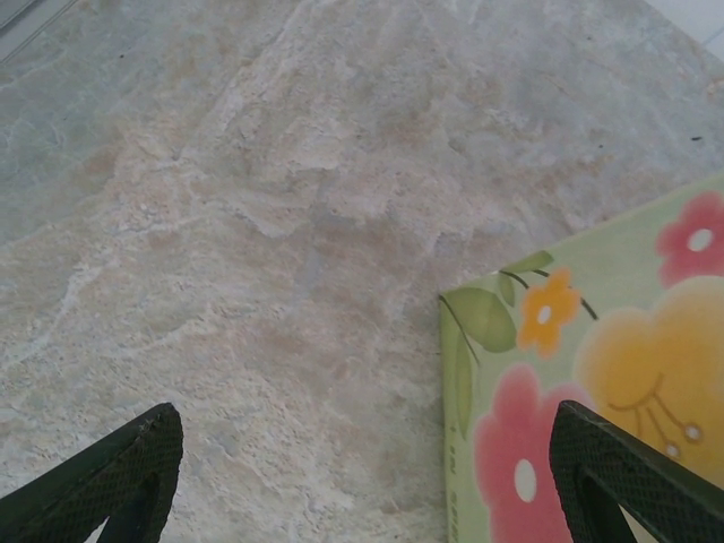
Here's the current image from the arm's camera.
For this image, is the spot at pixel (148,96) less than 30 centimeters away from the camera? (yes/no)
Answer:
yes
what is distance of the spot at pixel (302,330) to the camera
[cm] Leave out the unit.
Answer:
22.1
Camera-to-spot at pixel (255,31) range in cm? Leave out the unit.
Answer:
25.4
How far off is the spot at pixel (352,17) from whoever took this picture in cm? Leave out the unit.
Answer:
27.5
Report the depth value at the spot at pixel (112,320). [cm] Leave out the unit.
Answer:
19.9
